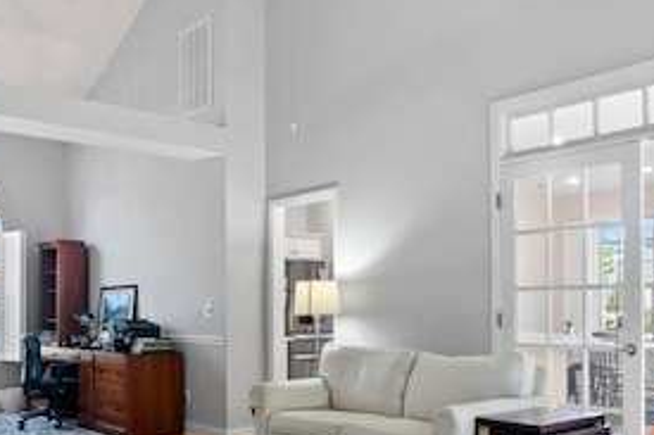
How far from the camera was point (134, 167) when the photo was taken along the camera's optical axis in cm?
794

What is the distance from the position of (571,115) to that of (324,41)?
2420 millimetres

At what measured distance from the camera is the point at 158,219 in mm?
7454

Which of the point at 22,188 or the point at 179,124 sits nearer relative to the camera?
the point at 179,124

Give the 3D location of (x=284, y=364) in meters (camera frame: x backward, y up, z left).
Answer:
(-6.41, -1.34, 0.38)

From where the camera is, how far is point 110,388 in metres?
6.68

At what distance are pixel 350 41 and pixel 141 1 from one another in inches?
118

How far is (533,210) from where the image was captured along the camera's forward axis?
179 inches

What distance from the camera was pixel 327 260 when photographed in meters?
8.07

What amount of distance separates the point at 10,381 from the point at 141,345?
2939mm

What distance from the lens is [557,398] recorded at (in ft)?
14.1

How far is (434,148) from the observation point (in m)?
5.08

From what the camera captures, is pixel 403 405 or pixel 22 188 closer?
pixel 403 405

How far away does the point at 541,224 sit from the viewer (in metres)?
4.47

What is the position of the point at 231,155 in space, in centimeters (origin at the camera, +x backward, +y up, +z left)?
(-646, 51, 82)

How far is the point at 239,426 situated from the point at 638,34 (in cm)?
432

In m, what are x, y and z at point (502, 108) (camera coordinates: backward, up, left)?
(-4.63, 0.66, -1.11)

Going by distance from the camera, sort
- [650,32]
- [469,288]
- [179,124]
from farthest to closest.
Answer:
[179,124], [469,288], [650,32]

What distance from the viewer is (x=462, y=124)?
4892mm

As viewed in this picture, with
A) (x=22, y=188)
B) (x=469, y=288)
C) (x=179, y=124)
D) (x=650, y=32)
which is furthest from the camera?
(x=22, y=188)

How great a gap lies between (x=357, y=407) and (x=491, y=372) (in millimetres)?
1061

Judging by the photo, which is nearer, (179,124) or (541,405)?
(541,405)

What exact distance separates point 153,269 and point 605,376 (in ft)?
15.7
